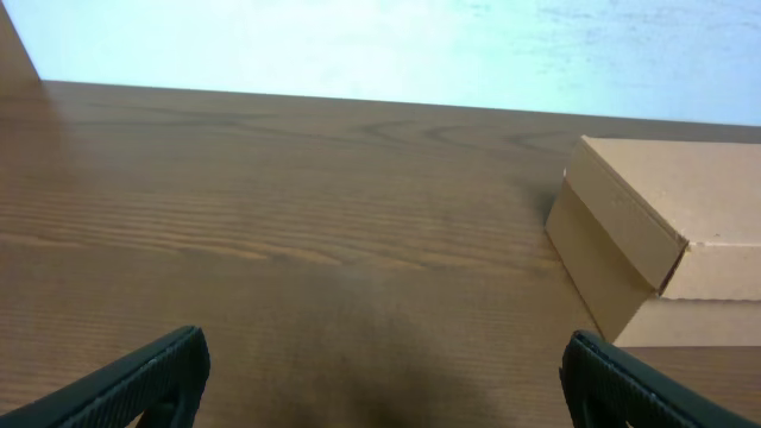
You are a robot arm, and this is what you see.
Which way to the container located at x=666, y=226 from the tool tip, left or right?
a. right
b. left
a.
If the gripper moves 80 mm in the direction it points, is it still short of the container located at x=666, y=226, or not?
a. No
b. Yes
b.
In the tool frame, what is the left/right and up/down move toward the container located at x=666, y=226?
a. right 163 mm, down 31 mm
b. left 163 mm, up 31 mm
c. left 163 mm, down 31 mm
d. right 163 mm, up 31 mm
a.
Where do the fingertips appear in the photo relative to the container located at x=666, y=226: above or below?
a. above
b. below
b.
